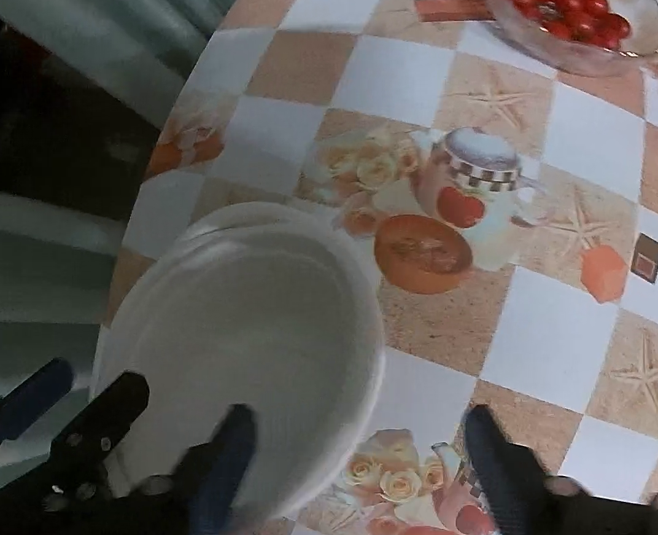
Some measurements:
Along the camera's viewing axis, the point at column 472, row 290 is 18.6 centimeters out.
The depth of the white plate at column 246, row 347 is 18.6 centimeters.
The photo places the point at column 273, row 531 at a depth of 19.7 centimeters.
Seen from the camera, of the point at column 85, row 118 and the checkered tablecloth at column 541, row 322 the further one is the point at column 85, row 118.
